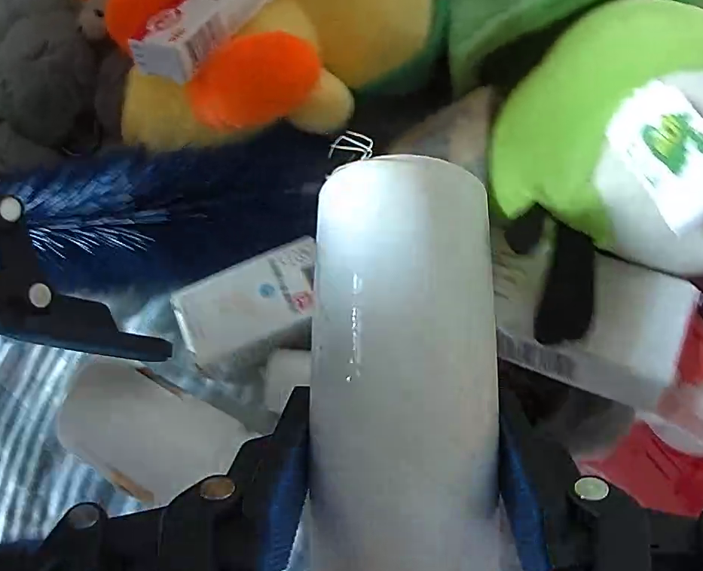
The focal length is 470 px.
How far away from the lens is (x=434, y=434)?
9.2 cm

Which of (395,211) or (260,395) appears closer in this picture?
(395,211)

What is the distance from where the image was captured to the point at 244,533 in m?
0.070

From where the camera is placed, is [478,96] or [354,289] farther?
[478,96]

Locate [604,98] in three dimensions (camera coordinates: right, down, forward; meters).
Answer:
(0.076, -0.057, 0.117)

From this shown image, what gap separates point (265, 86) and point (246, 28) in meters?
0.028

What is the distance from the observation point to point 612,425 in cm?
14.0

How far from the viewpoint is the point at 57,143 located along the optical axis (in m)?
0.202

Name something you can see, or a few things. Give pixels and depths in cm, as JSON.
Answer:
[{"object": "blue duster", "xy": [160, 210], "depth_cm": 18.0}, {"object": "white cylinder", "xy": [404, 346], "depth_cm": 9.6}]

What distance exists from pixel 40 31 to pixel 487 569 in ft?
0.953

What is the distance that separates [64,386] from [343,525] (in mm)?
154

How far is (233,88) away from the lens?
0.477 feet

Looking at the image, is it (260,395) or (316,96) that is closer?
(316,96)

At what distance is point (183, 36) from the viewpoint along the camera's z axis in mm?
132

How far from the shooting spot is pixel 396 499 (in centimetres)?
8.8

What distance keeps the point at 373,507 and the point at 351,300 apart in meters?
0.045

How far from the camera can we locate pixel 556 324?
5.21 inches

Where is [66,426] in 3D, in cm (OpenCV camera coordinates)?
(-9.5, 4.6, 12.7)
